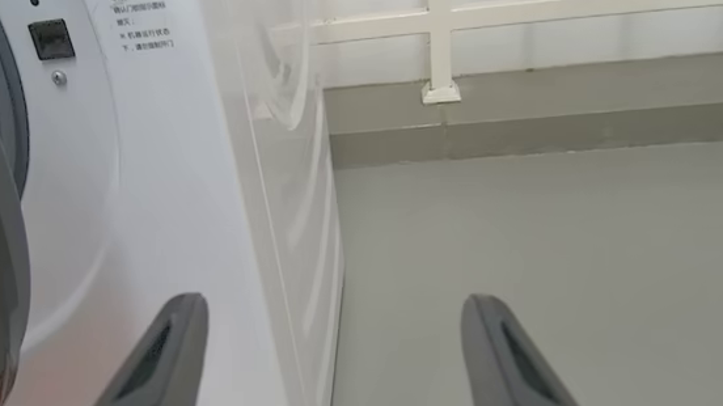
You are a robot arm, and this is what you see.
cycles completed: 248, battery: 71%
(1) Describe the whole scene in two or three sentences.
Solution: A white machine with a round door stands on the left, with some Chinese text printed on its front. To the right is a bare grey floor that ends at a low raised ledge with a cream-coloured railing on it. Two grey gripper fingers poke in from the bottom edge.
(2) From where this photo was taken, how far away is the low kerb at (656, 92)? I need it in cm. Round it. Say it as you would aloud.
Solution: One hundred thirty centimetres.
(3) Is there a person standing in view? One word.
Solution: No
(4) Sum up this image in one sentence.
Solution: A gripper's two grey fingers are in front of a white front-loading appliance that looks like a washing machine, with a plain grey floor to its right.
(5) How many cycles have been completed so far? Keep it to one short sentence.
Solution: 248 cycles have been completed.
(6) Work out how far the surface at (650, 118) is from the camera's viewpoint. I need it in cm. Round it. Say it as you would aloud.
Solution: One hundred twenty-four centimetres.
